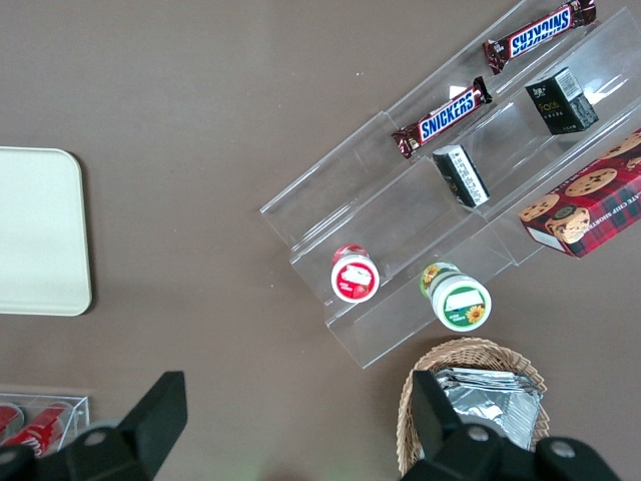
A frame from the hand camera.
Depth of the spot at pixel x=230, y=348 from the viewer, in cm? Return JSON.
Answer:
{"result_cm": 64.4}
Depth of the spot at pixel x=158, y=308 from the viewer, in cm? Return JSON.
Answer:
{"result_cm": 63.1}
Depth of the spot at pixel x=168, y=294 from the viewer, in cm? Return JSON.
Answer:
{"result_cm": 62.5}
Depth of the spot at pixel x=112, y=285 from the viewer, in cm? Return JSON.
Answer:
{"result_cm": 62.4}
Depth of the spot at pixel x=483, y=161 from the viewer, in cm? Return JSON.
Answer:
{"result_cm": 58.4}
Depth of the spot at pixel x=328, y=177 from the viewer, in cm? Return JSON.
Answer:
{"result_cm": 58.6}
